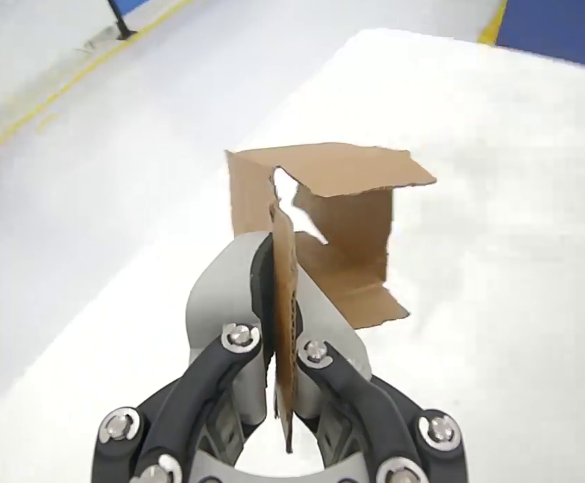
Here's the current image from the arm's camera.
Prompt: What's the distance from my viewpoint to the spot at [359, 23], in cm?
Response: about 218.7 centimetres

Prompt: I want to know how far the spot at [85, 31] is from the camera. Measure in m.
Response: about 2.419 metres

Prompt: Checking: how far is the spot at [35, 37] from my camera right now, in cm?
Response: about 216.0 centimetres

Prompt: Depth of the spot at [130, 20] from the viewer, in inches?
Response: about 105.6 inches

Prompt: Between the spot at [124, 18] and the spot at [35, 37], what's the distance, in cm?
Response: about 76.6 centimetres

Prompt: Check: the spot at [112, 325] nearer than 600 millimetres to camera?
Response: yes

